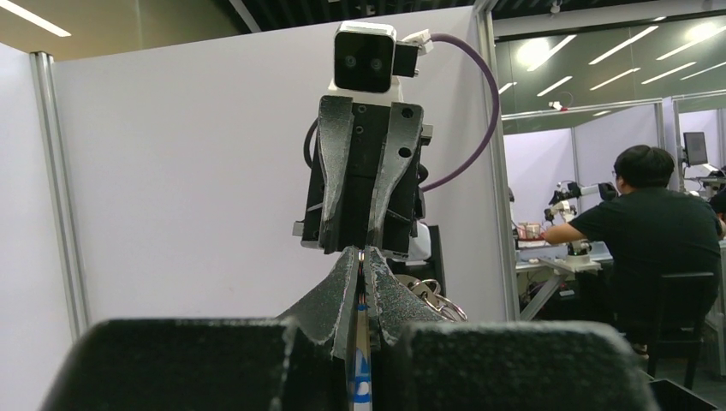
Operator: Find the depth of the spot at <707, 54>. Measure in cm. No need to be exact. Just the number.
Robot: 320
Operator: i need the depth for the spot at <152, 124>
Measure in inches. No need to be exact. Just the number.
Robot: 32
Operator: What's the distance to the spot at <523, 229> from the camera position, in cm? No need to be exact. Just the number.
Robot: 251
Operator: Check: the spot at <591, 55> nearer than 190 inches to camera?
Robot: yes
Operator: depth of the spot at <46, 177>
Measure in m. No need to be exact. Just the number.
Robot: 0.80
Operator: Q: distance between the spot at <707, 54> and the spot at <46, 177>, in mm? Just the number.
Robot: 4569
